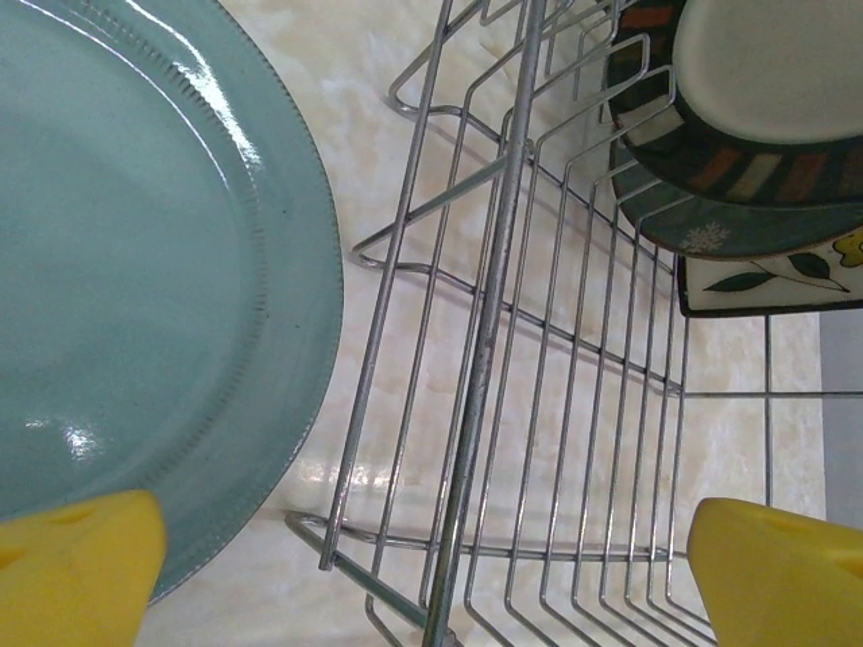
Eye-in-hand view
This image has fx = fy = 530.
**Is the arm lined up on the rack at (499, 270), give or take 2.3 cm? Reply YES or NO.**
NO

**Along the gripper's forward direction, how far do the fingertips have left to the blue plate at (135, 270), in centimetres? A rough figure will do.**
9 cm

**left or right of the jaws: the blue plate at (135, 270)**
Left

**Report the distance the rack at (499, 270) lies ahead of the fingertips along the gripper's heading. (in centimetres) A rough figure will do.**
5 cm

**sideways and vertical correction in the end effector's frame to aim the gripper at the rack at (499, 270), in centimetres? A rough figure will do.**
2 cm to the right, 3 cm up

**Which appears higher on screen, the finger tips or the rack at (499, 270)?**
The rack at (499, 270)

